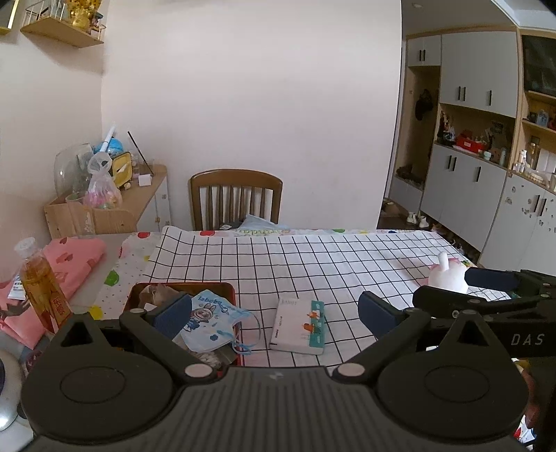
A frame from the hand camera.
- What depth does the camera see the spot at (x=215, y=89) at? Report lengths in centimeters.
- Estimated at 109.3 cm.
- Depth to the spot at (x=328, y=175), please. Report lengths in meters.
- Close to 1.420 m.
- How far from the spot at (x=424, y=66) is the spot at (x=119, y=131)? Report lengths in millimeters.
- roughly 3087 mm
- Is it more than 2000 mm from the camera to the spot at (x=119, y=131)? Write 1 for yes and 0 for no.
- 0
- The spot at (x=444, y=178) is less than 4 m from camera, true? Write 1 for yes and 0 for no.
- 1
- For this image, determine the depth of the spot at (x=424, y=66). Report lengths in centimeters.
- Close to 219.4 cm.
